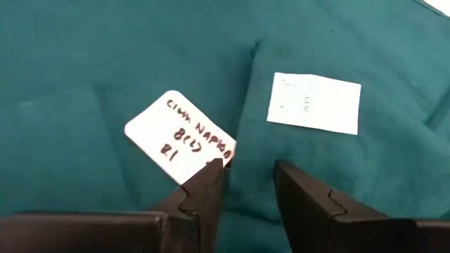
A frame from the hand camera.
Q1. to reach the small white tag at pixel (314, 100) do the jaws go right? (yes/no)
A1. yes

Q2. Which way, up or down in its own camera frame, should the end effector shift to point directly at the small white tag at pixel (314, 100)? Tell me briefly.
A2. Up.

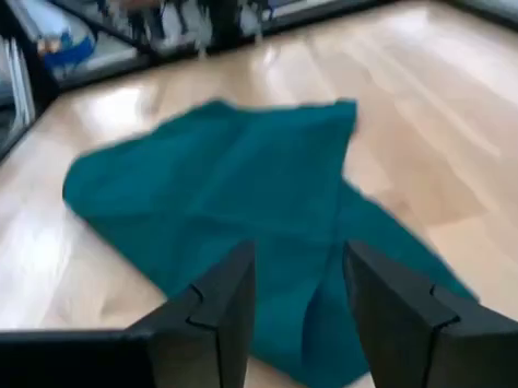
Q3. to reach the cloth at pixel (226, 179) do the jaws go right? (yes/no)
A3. no

